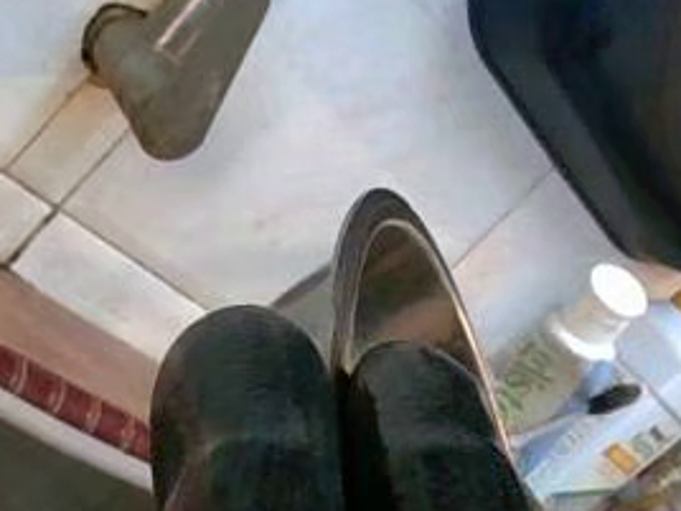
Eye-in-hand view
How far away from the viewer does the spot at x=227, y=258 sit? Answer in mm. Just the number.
483
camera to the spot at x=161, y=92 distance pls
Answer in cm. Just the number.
34.5
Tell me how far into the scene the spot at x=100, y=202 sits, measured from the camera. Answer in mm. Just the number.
438
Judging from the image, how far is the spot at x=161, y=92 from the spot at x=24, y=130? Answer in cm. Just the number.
9.0
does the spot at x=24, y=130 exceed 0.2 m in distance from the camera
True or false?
True.
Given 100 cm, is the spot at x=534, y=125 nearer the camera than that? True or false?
True.
